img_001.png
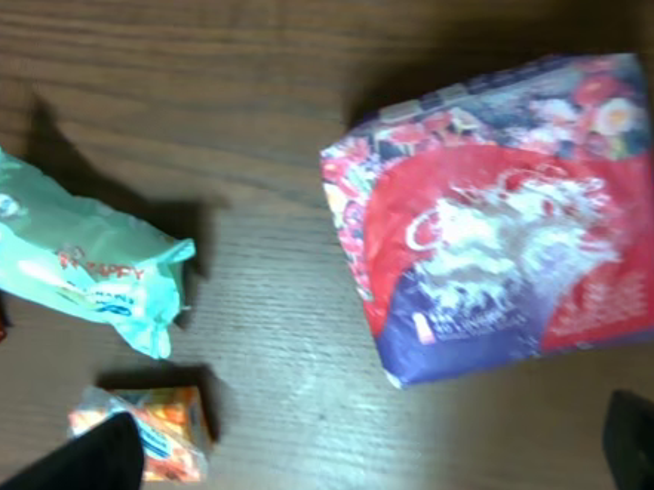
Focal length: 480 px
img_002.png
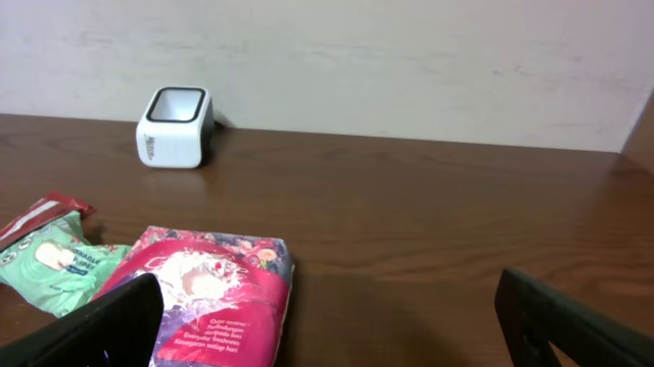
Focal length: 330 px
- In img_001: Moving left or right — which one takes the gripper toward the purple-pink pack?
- right
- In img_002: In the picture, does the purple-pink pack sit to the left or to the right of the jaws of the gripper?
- left
